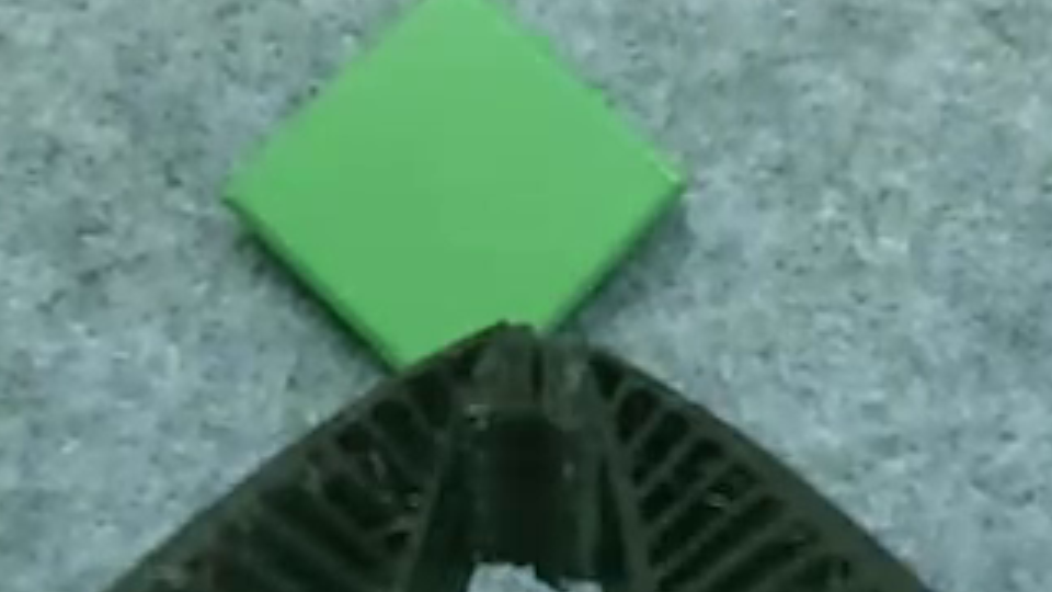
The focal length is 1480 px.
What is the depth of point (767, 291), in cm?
16.6
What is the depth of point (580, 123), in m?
0.158
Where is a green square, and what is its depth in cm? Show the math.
Position in the image: (455, 169)
Edges: (335, 310), (574, 71)
Apparent size = sqrt((574 - 335)**2 + (310 - 71)**2) = 338 px
True size ~ 3.5 cm
Depth = focal length * true size / apparent size = 1480 * 3.5 / 338 = 15.3 cm
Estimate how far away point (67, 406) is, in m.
0.161
